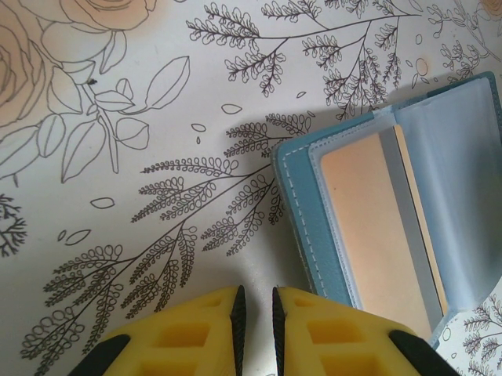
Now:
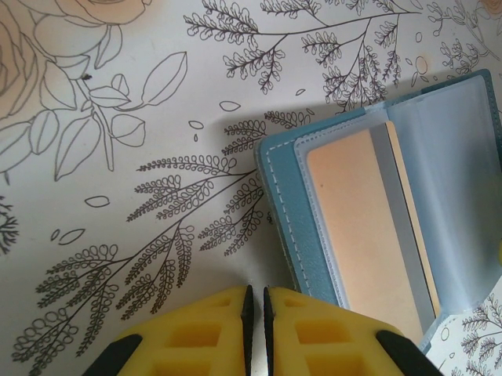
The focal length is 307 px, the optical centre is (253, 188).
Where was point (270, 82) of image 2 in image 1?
[271, 85]
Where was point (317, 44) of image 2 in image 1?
[317, 47]
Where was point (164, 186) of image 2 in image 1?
[167, 188]
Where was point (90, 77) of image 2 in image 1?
[95, 81]
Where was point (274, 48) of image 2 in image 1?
[275, 52]
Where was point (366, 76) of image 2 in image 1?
[367, 78]
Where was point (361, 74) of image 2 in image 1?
[361, 77]
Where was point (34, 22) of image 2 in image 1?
[41, 29]
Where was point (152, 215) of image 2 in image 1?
[156, 216]
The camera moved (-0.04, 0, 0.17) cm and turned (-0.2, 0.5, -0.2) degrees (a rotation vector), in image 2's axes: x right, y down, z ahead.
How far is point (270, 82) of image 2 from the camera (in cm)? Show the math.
In image 1: (271, 85)
Lens distortion: small
Without the rotation = (271, 85) rotated by (0.2, -0.5, 0.2) degrees = (269, 84)
Disparity in y = 84 − 82 = 2 px, too small to triangulate
Depth by eye ≈ 10.5 cm
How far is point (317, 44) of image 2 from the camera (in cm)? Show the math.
In image 1: (317, 47)
Lens distortion: small
Without the rotation = (317, 47) rotated by (0.2, -0.5, 0.2) degrees = (315, 46)
Disparity in x = 315 − 317 = -2 px, too small to triangulate
Depth by eye ≈ 11.6 cm
